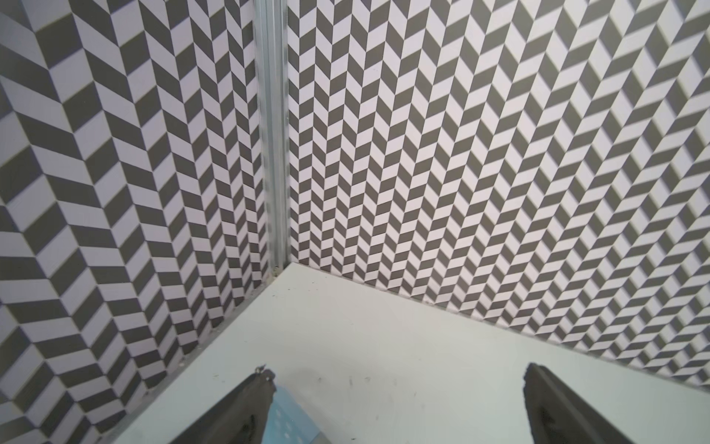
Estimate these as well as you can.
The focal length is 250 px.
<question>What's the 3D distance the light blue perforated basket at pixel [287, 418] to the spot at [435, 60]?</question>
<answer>0.417 m.</answer>
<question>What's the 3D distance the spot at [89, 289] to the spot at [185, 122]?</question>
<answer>0.183 m.</answer>
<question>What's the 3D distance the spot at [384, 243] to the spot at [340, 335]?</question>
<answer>0.170 m.</answer>
